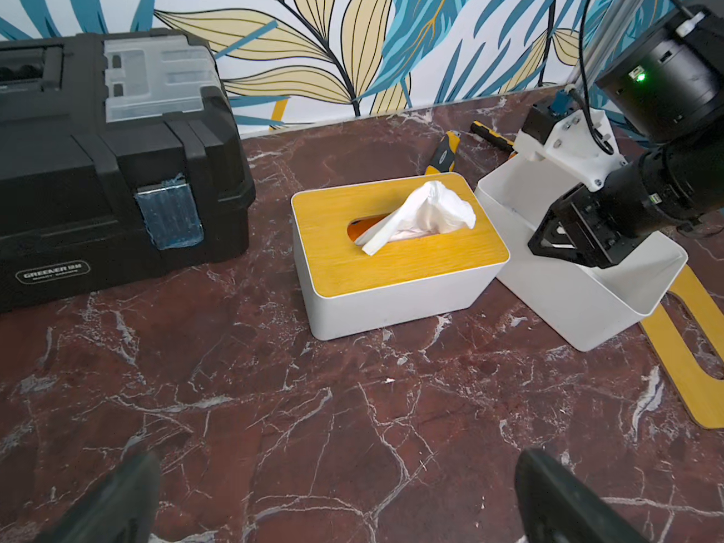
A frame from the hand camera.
end-effector offset to the toolbox at (x=16, y=174) (cm; use signs: + is right and down and forward) ... [-25, -1, +22]
hand lateral shift for the tissue box at (x=424, y=276) (cm; count right as positive) ... +8
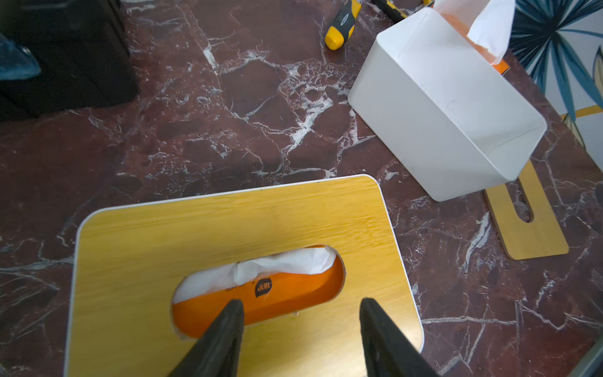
end-effector offset to the tissue box at (x=411, y=97) (cm; positive means right and down and forward) ... [+13, -7, +20]
